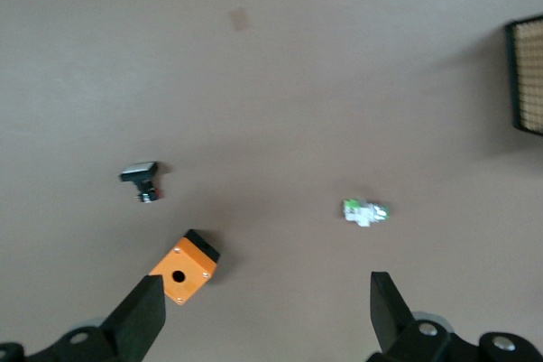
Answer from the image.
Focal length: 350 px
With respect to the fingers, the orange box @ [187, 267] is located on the left.
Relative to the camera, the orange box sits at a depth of 53.5 cm.
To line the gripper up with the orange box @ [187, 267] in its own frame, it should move 15.1 cm to the left and 15.2 cm down.
